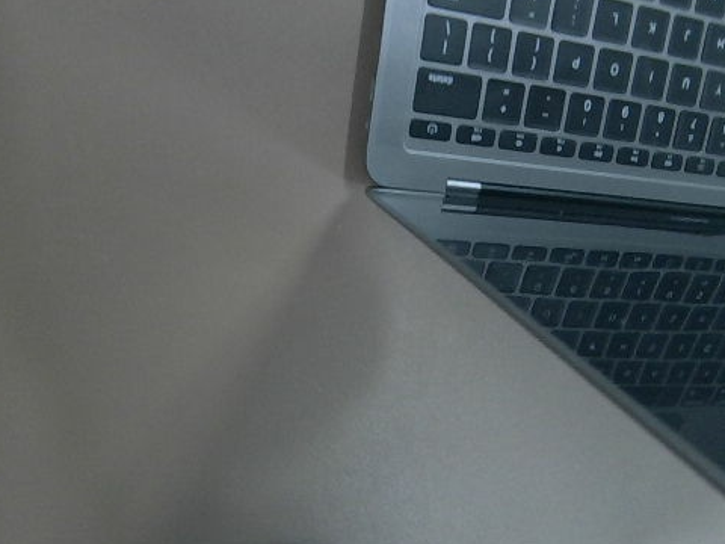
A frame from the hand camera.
**Question:** Work out how far the laptop near 610,67 is from pixel 437,160. (in centimeters)
**Answer:** ~8.3 centimeters

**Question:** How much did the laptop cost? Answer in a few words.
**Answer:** Can't tell from the photo.

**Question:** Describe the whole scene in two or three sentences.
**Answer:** An open silver laptop with black keys sits at the right side of a plain, greyish-brown surface, seen from above and upside down. Its dark screen reflects the keyboard. The rest of the surface is empty apart from soft shadows.

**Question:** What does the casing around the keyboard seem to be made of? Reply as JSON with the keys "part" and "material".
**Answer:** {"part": "casing around the keyboard", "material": "metal"}

**Question:** Please report the distance between the lens and the laptop near 610,67. (in centimeters)
**Answer:** ~27.6 centimeters

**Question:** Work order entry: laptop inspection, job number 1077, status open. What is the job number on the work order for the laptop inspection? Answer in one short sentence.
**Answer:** The job number is 1077.

